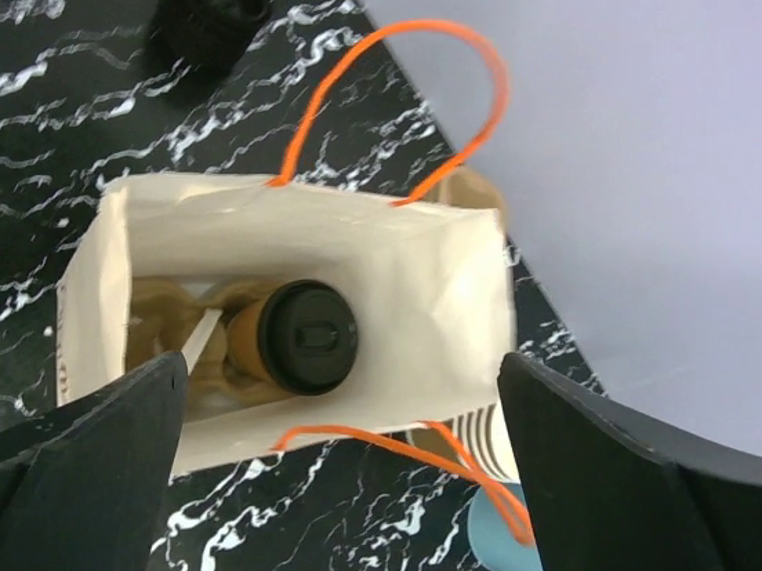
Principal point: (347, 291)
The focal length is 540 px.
Please state where the takeout coffee is relative to the camera as three numbers (x, y, z) in mm, using axes x right, y down, z forward.
=> (-39, 33, 394)
